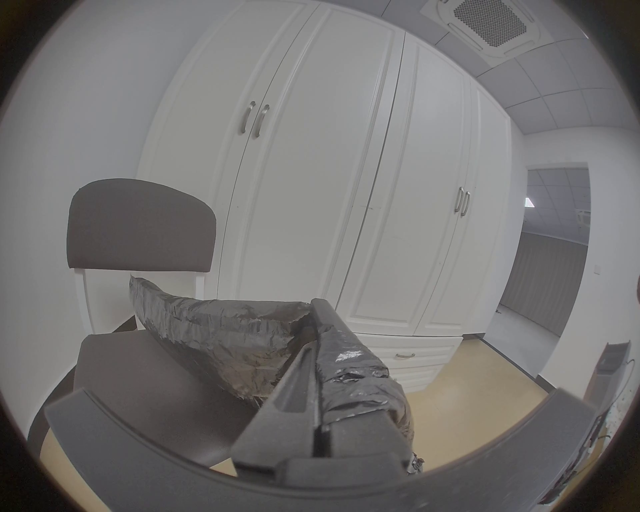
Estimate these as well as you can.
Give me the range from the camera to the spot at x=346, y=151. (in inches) 18.3 in
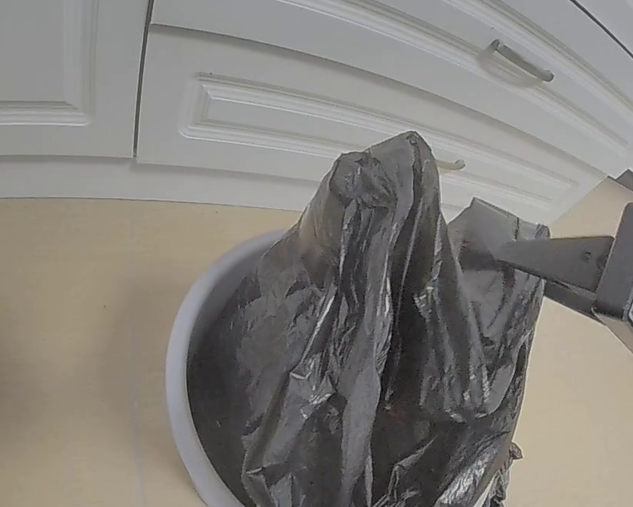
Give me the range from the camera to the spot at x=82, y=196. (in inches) 19.9 in
